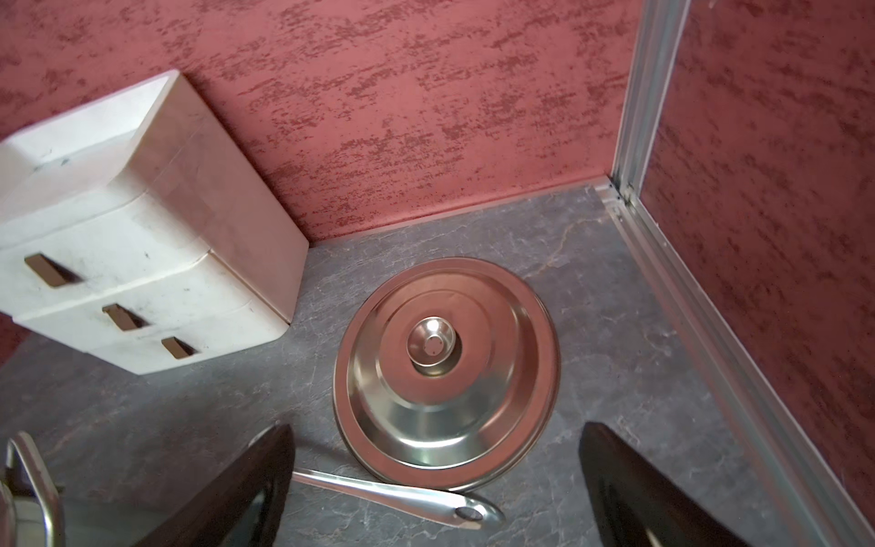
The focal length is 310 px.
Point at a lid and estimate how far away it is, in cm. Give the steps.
Location: (448, 369)
Edge pixels: (432, 487), (462, 258)
Size in pixels = sqrt((462 - 432)^2 + (487 - 258)^2) = 231 px
Physical size ≈ 25.3 cm
Depth = focal length * physical size / size in pixels = 310 * 25.3 / 231 = 34.0 cm
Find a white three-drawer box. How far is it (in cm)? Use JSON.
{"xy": [153, 247], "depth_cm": 31.1}
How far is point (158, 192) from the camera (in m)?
0.295
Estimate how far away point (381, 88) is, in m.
0.398
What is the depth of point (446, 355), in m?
0.330
